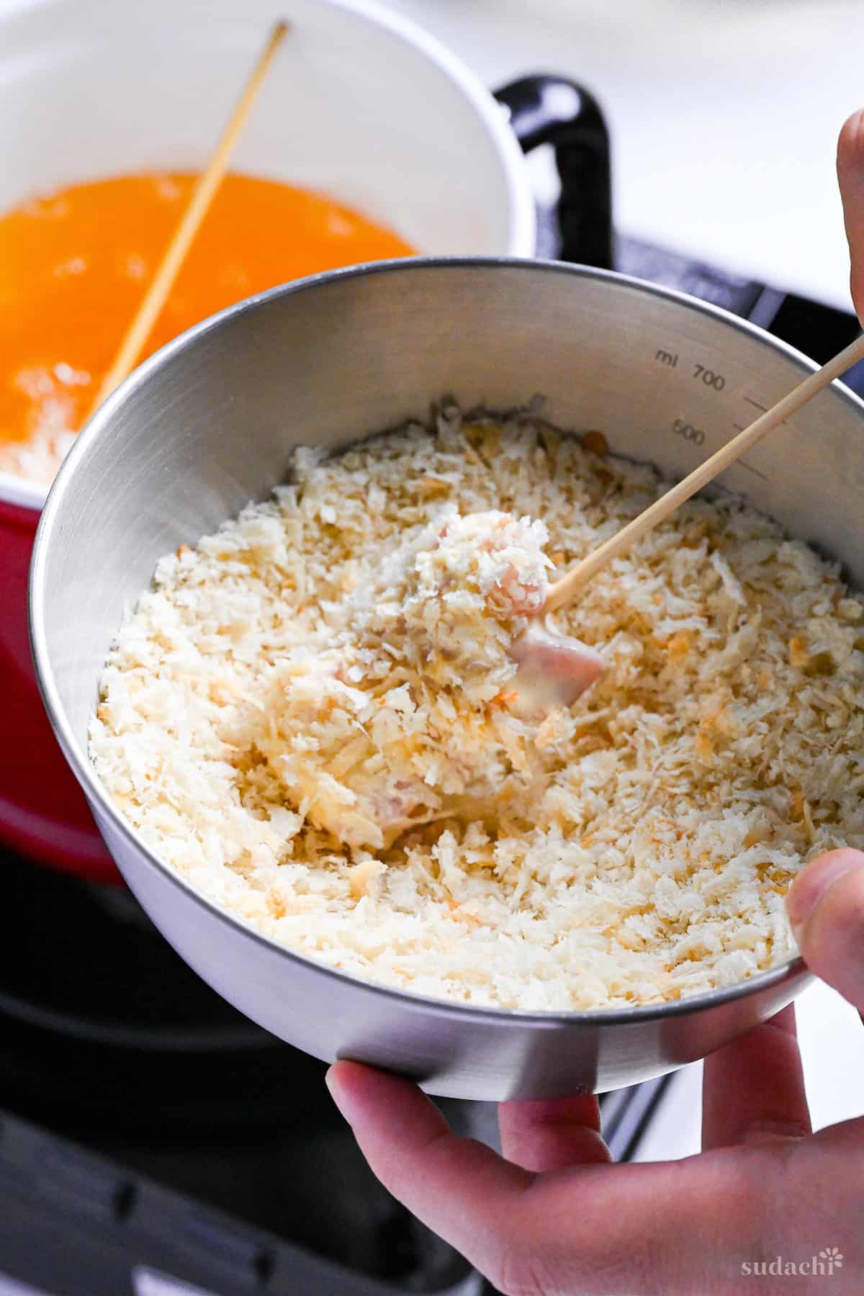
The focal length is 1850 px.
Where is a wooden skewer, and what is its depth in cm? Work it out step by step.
Position in the image: (189, 225)
Opposite edges: (88, 415), (283, 22)
Size in pixels = √((283 - 88)² + (415 - 22)²) = 439 px
Real size ≈ 12.0 cm
Distance = focal length · real size / size in pixels = 1850 · 12.0 / 439 = 50.6 cm
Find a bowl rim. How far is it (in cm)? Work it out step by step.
Position in the image: (176, 879)
Opposite edges: (280, 289), (474, 1022)
Size in pixels = √((474 - 280)² + (1022 - 289)²) = 758 px
Real size ≈ 13.9 cm
Distance = focal length · real size / size in pixels = 1850 · 13.9 / 758 = 33.9 cm
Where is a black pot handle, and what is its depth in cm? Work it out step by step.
Position in the image: (573, 158)
Opposite edges: (539, 75), (606, 267)
Size in pixels = √((606 - 539)² + (267 - 75)²) = 203 px
Real size ≈ 5.7 cm
Distance = focal length · real size / size in pixels = 1850 · 5.7 / 203 = 51.9 cm
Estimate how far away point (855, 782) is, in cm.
38.8
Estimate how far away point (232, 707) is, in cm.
40.0
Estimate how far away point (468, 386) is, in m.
0.435
